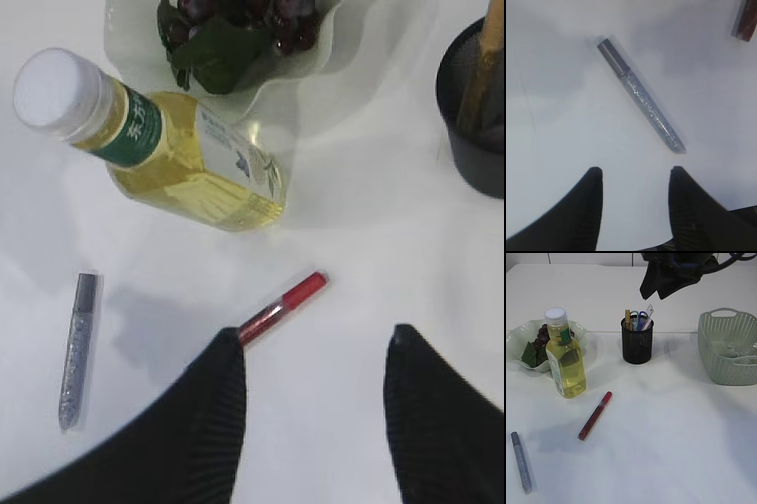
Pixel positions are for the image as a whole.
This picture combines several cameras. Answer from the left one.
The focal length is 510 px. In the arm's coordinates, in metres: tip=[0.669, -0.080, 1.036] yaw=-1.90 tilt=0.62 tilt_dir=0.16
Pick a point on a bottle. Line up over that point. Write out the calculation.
Bottle: pixel (157, 146)
Going straight down, the gripper lands at: (419, 307)
Gap right in the image ≈ -0.122 m
Gap up in the image ≈ 0.089 m
Image right, in the arm's axes = (cos(yaw), sin(yaw)) = (cos(-1.90), sin(-1.90)) = (-0.323, -0.946)
Image up, in the arm's axes = (-sin(yaw), cos(yaw)) = (0.946, -0.323)
Move = gap right × image right + gap up × image up = -0.122 × (-0.323, -0.946) + 0.089 × (0.946, -0.323) = (0.124, 0.087) m
Target = tip + move = (0.669, -0.080) + (0.124, 0.087) = (0.793, 0.007) m
Length of the move = √(0.124² + 0.087²) = 0.151 m
Already lined up (within 0.02 m)? 0.151 ≥ 0.02, so no
